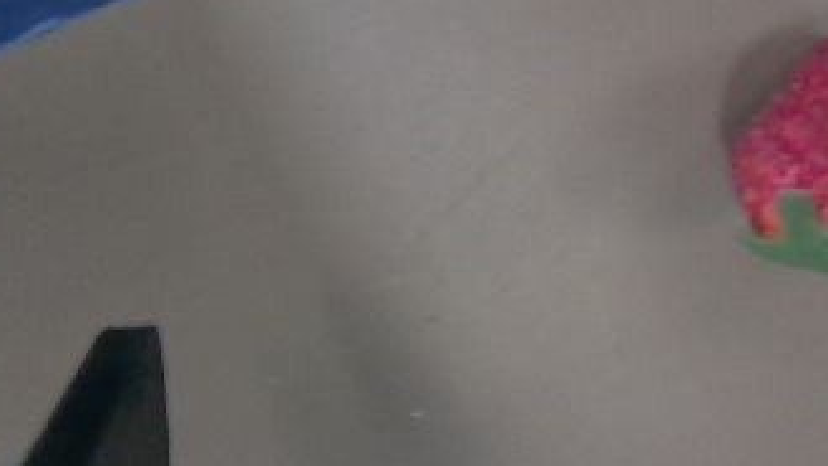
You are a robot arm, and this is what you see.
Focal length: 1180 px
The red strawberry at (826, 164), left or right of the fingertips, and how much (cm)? Right 5.0 cm.
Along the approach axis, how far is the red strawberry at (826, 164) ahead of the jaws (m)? 0.031 m.
